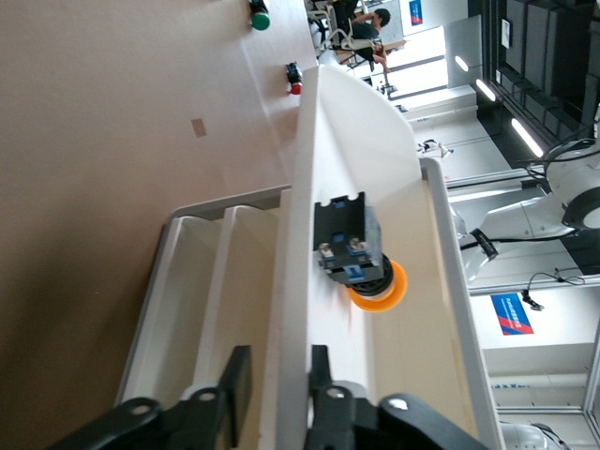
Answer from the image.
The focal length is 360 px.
Q1. depth from camera for the point at (276, 364)
(in centimetres) Tell me briefly.
A1. It's about 25.3 cm away.

Q2. What's the camera's distance to the button at pixel (361, 267), in centimetres? Tell me briefly.
A2. 20.8 cm, roughly.

Q3. Estimate the distance that separates the button at pixel (361, 267) and the point at (172, 230). (in centimetres) Tell me briefly.
A3. Just about 24.7 cm.

Q4. How much is the distance from the point at (206, 294) to the point at (425, 349), in centimetres? Tell me briefly.
A4. About 21.8 cm, straight-line.

